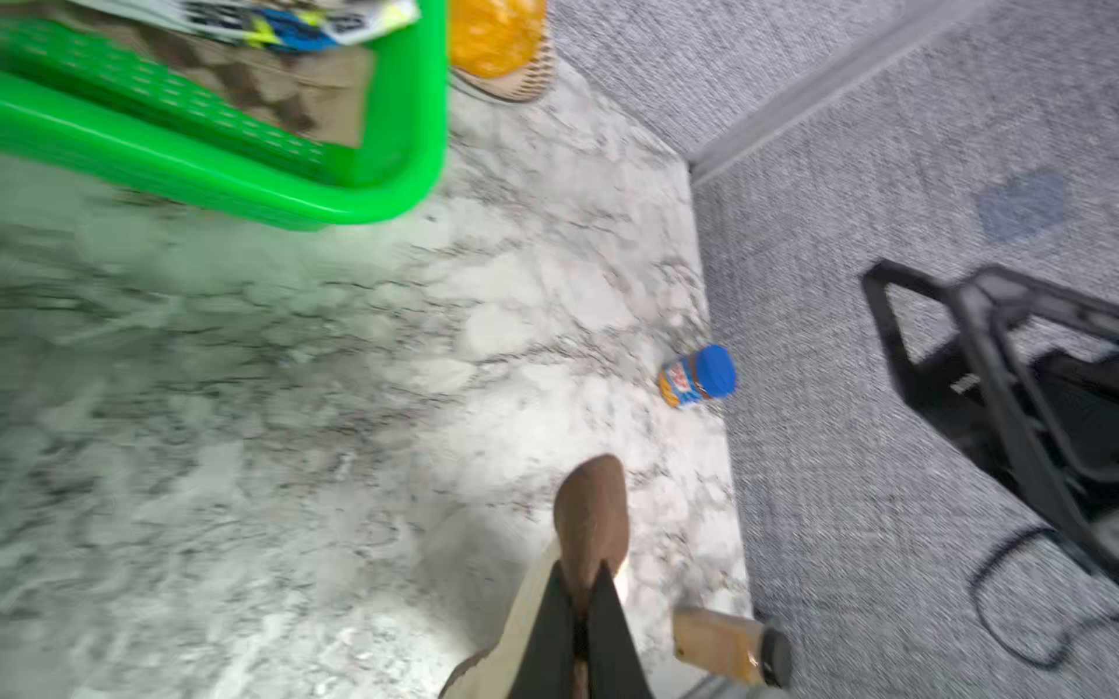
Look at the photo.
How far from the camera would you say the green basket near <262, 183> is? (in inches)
approximately 6.4 in

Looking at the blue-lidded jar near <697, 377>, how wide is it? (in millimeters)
approximately 51 mm

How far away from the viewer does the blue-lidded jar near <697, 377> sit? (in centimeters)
approximately 44.3 cm

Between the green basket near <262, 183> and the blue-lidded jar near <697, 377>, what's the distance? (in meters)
approximately 0.400 m

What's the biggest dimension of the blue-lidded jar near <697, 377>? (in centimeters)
approximately 8.8 cm

